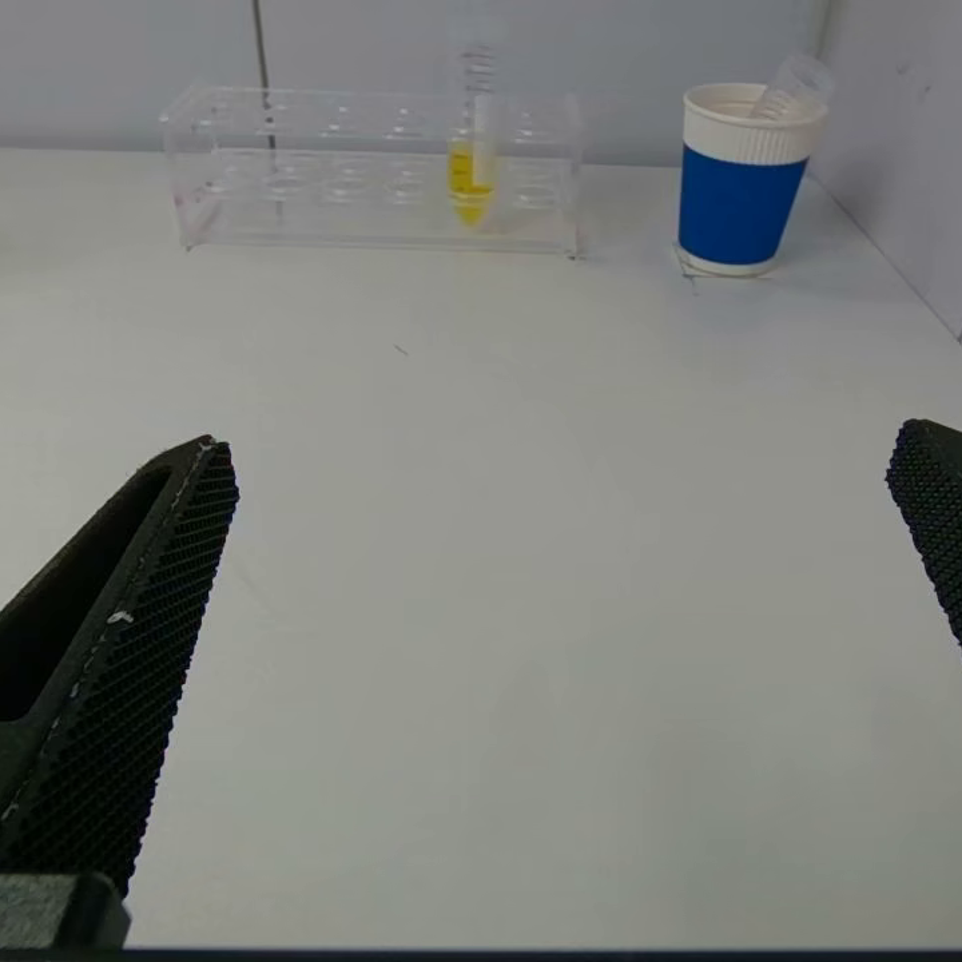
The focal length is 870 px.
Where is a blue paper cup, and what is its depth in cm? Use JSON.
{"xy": [747, 151], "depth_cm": 45.7}
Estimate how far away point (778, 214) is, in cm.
48.6
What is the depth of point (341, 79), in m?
0.64
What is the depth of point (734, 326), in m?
0.46
